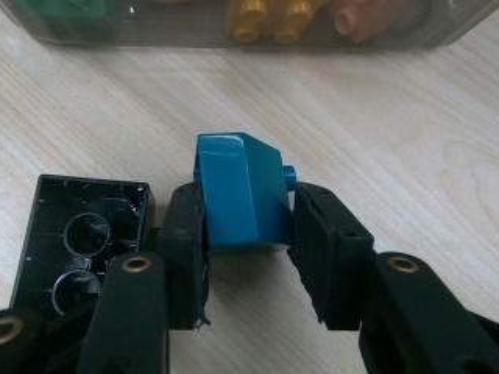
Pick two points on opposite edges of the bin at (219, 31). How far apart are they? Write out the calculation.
True span ≈ 17.4 cm
Edges: (19, 25), (474, 25)
Span in the image = 474 − 19 = 455 px
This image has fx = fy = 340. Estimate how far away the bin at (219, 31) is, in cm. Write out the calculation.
Depth = focal length × true span ÷ span in the image = 340 × 17.4 ÷ 455 = 13.0 cm
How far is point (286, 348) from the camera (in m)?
0.111
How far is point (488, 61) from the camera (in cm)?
15.3
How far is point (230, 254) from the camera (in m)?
0.114
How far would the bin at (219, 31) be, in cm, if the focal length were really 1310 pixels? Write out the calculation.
Depth = focal length × true span ÷ span in the image = 1310 × 17.4 ÷ 455 = 50.1 cm
